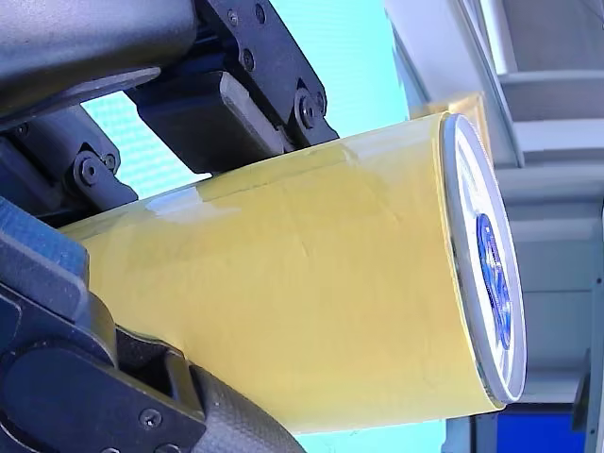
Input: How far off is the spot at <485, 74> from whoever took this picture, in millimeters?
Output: 1758 mm.
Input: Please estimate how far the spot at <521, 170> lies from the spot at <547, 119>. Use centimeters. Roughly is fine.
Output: 30 cm.
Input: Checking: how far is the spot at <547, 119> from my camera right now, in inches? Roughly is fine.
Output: 86 in.
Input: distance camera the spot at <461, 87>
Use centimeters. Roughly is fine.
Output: 179 cm.
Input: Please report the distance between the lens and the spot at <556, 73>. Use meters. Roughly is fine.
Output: 2.00 m.
